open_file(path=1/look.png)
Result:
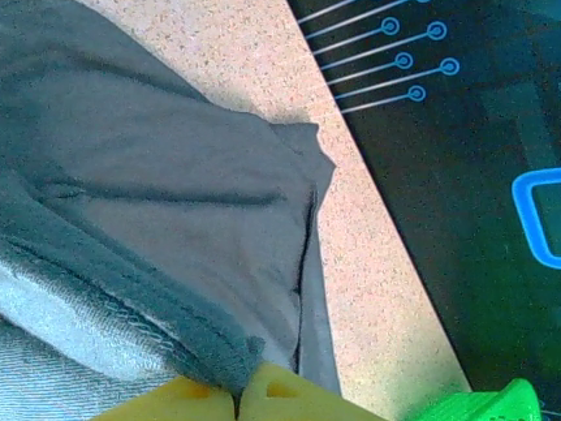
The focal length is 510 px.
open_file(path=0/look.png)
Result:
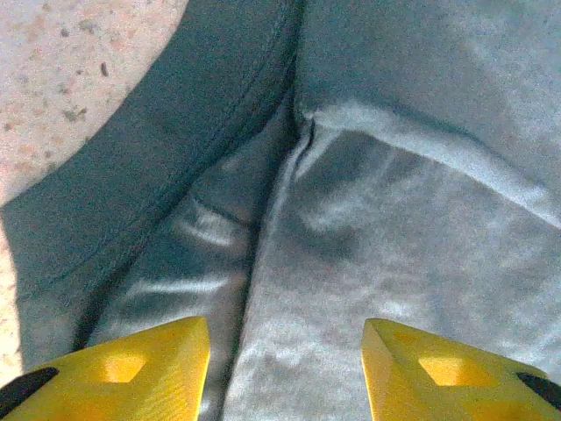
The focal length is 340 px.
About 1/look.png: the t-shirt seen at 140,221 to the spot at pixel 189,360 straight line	0.286 meters.
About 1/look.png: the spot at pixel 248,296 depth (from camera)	0.426 meters.
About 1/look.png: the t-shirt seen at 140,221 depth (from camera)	0.357 meters.
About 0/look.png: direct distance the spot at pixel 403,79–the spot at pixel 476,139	0.036 meters.
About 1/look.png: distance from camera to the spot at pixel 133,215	0.354 meters.
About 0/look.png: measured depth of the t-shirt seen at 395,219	0.122 meters.
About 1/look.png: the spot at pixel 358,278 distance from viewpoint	0.577 meters.
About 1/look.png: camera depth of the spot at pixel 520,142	0.507 meters.
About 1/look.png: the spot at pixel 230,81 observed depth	0.442 meters.
